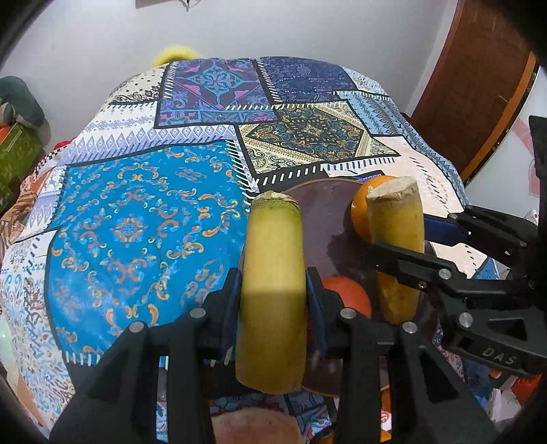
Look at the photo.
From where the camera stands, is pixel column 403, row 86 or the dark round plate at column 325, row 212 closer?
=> dark round plate at column 325, row 212
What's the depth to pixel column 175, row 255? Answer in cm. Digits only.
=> 15.6
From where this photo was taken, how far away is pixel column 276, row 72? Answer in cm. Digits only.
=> 38.6
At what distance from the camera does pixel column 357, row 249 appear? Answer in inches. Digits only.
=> 7.0
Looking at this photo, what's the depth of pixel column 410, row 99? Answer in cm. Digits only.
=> 155.8
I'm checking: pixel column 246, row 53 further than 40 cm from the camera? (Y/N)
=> Y.
